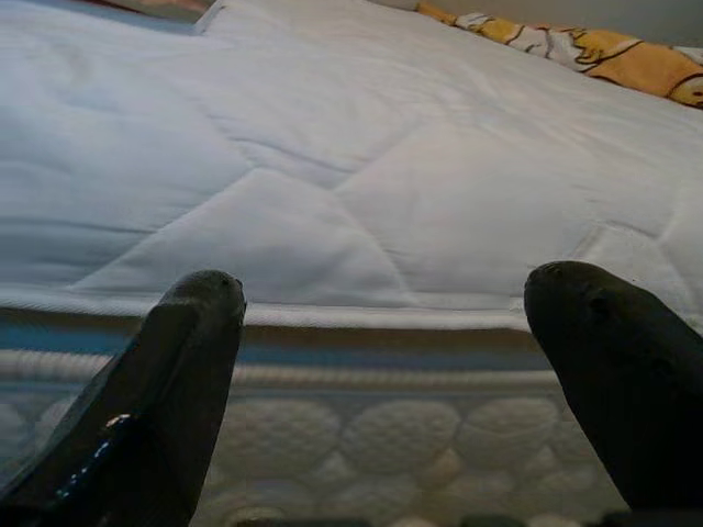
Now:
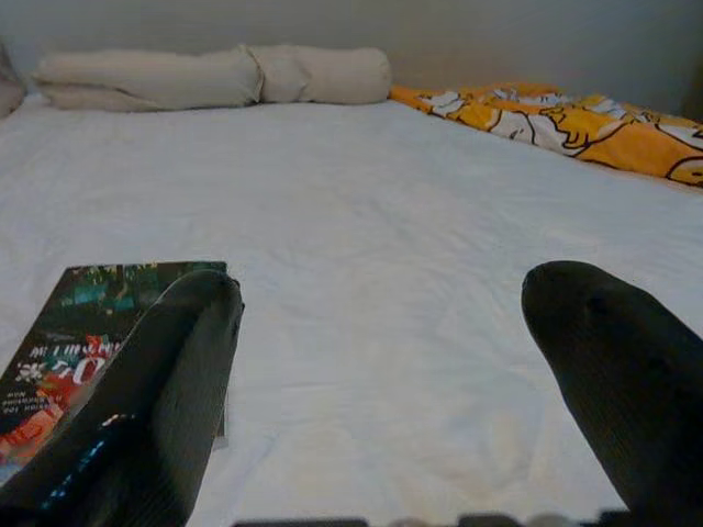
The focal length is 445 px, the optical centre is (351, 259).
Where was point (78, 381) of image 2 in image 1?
out of view
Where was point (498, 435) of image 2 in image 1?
[471, 119]
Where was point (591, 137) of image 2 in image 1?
[604, 54]
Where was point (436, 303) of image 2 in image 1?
[432, 72]
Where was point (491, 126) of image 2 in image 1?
[510, 40]
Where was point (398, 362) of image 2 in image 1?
[388, 77]
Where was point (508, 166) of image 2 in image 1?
[519, 59]
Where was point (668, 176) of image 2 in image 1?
[669, 95]
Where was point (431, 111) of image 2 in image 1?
[454, 23]
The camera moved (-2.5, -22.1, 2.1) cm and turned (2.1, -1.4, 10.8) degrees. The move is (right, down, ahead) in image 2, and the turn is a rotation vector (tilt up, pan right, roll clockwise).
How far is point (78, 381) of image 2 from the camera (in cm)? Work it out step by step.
Match in image 1: out of view, so can't triangulate
Depth ≈ 29.8 cm
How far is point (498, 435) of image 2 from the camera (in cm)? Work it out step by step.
Match in image 1: (471, 119)
Lens distortion: small
With the camera's turn undone = (471, 119) rotated by (-2.1, 1.4, -10.8) degrees = (454, 115)
Parallax in y = 115 - 435 = -320 px
Pixels from centre = 115 - 259 = -144 px
Depth = (focal length · move down - pixels from centre · move ahead) / parallax = (445 · (-22.1) - (-144) · 2.1) / (-320) = (-9834.5 - (-302.4)) / (-320) = -9532.1 / (-320) = 29.8 cm
